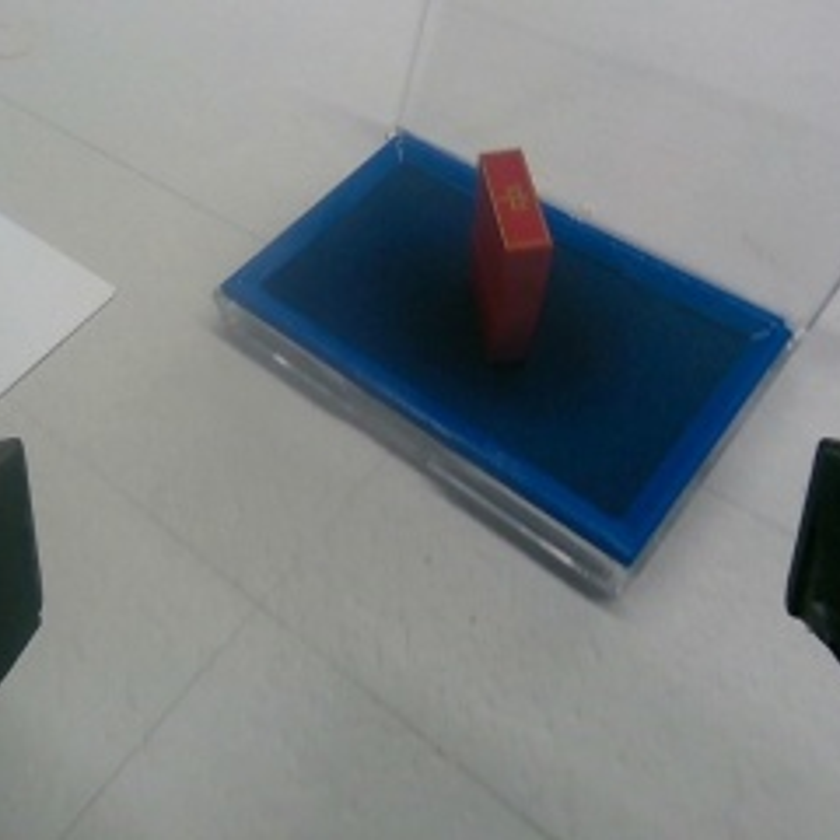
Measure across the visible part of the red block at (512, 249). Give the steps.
Actual size ~ 5.2 cm
Edges: (512, 148), (512, 362)
Apparent size = 362 - 148 = 214 px
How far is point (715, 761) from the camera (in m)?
0.16
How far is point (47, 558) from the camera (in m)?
0.20
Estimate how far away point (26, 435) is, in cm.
21.7
